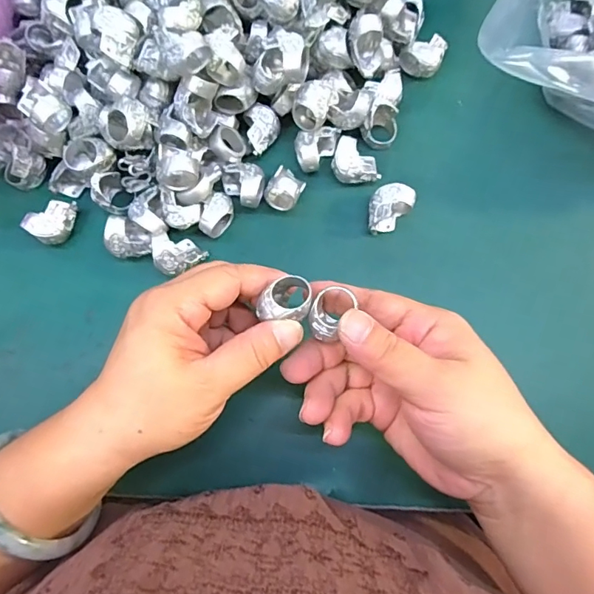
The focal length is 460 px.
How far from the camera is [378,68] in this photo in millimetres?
325

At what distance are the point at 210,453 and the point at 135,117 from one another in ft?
0.702

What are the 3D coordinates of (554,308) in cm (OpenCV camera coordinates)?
(17.4, 0.7, 31.9)

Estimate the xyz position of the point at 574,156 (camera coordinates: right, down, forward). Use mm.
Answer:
(201, -102, 336)

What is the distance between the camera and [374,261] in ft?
1.049

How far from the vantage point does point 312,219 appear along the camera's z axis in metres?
0.328

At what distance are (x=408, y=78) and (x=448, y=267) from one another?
15.2 centimetres

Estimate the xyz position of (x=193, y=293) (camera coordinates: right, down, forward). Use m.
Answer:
(-0.050, -0.002, 0.221)

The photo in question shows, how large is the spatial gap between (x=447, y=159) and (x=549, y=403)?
0.178m

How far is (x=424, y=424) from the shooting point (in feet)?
0.692

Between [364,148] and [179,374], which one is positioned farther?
[364,148]

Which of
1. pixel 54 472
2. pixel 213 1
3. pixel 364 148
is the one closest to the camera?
pixel 54 472

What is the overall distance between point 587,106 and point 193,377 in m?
0.319

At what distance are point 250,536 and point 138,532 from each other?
0.165 feet

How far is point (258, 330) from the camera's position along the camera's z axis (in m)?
0.226

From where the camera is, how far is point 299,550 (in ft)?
0.679

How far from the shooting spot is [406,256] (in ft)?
1.045

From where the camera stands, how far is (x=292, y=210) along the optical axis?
32.9 centimetres

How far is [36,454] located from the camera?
0.216 m

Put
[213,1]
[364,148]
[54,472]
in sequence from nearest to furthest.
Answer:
[54,472], [213,1], [364,148]

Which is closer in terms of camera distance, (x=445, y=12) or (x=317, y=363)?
(x=317, y=363)

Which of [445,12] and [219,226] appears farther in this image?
[445,12]

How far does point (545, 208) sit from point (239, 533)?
28.9 cm
